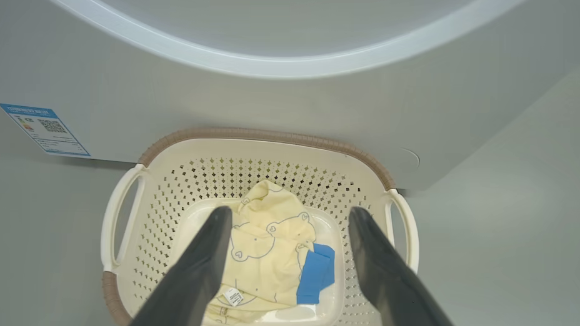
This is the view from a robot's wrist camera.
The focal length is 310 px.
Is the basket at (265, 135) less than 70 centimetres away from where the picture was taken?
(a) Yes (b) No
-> a
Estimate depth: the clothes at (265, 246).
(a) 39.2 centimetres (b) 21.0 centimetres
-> a
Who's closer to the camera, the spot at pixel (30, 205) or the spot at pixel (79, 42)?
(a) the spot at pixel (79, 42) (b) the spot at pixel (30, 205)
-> a
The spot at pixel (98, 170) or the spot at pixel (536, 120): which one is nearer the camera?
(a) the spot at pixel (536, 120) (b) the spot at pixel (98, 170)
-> b
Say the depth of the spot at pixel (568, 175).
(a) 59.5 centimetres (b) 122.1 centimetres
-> a
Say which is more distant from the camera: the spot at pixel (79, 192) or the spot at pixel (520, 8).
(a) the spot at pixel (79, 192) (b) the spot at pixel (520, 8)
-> a
